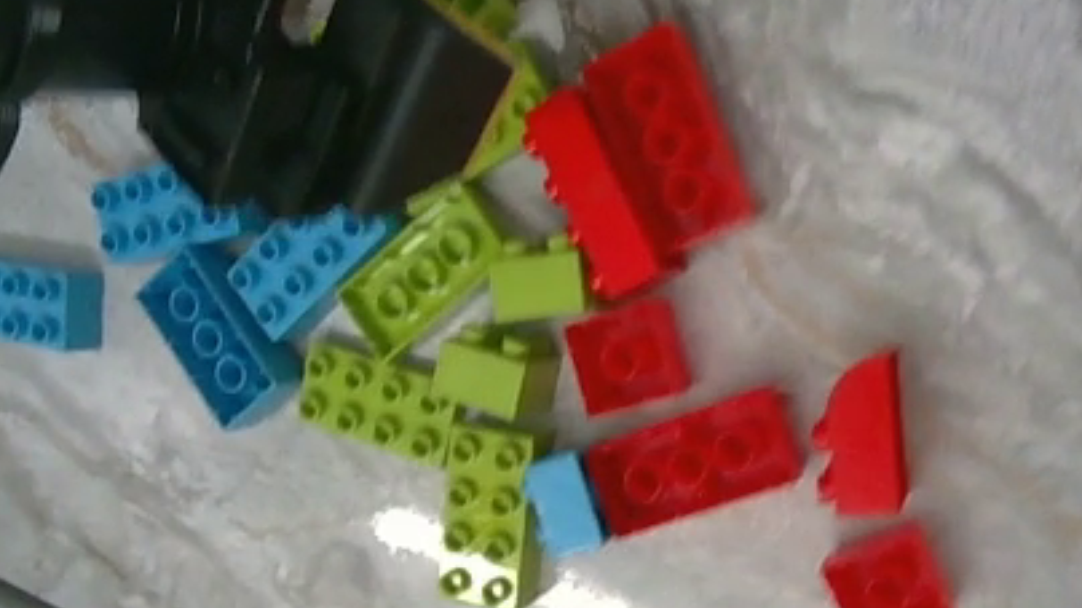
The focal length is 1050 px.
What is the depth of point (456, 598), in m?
0.37
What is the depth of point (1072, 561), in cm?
32.4
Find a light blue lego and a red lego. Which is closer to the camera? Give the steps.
Light blue lego: pixel (38, 304), depth ≈ 41.4 cm
Red lego: pixel (724, 451), depth ≈ 33.4 cm
Compare the depths: 33.4 < 41.4
Answer: red lego
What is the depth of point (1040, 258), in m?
0.31
